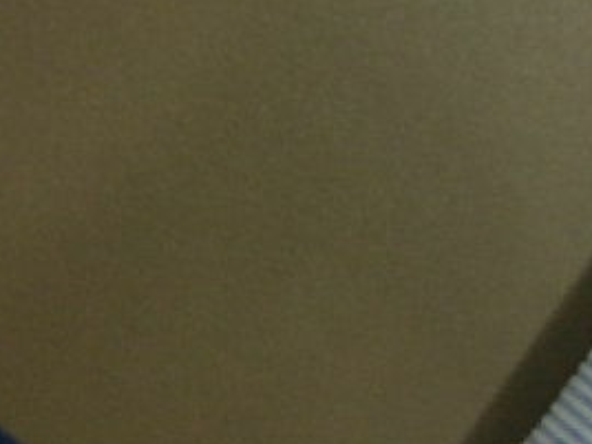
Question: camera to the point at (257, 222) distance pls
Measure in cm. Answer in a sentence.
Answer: The depth of the point at (257, 222) is 14.6 centimeters.

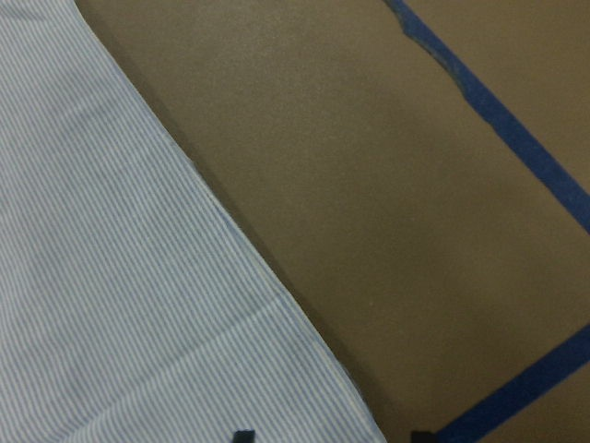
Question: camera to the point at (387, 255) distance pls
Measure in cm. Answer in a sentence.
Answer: The depth of the point at (387, 255) is 17.4 centimeters.

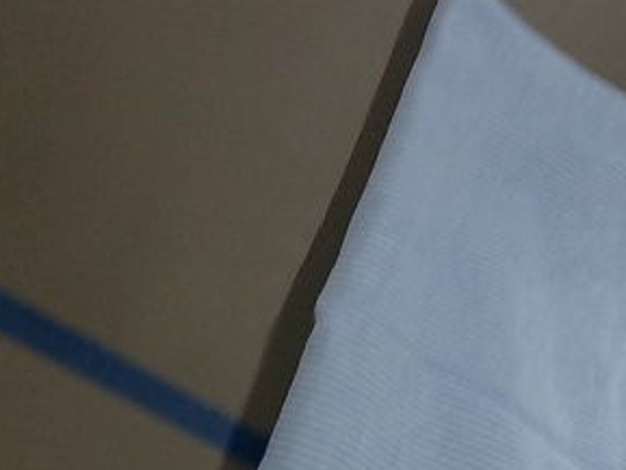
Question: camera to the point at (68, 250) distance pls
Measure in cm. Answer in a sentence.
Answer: The depth of the point at (68, 250) is 26.5 centimeters.

